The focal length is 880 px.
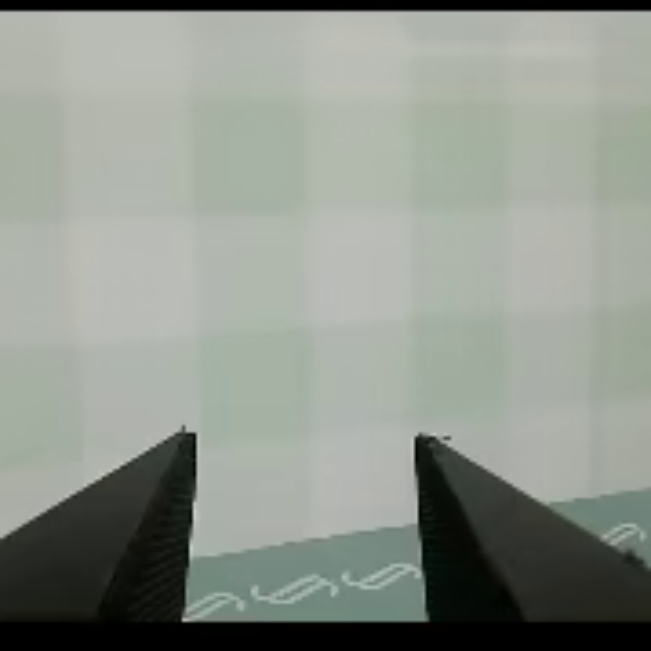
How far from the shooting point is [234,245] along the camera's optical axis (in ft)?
0.957

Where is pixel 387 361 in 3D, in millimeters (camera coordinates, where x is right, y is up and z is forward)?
(22, -13, 314)

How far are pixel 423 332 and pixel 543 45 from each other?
115 millimetres

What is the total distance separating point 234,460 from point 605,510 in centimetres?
15.8

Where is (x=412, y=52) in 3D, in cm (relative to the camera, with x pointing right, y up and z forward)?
(3.1, 9.6, 30.7)

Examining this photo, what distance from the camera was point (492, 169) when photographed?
0.321 m

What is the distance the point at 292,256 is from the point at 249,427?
6.0 centimetres

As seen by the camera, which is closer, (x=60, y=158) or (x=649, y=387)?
(x=60, y=158)

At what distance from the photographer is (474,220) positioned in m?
0.320

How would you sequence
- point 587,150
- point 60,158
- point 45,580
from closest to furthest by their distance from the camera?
point 45,580
point 60,158
point 587,150

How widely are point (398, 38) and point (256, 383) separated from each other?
130 millimetres

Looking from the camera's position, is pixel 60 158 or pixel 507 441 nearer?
pixel 60 158

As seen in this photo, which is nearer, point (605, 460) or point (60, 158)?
point (60, 158)

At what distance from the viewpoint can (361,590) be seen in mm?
321

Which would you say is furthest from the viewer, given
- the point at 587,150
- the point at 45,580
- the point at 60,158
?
the point at 587,150

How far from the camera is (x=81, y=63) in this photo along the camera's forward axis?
0.892 ft

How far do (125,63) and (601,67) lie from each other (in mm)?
178

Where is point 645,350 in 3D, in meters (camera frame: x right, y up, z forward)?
(0.128, -0.010, 0.352)

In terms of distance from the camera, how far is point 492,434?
33.2 centimetres

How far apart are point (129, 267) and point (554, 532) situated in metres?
0.216

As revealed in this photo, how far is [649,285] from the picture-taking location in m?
0.349

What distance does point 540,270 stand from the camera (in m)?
0.331

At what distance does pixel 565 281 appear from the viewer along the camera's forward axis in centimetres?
33.6
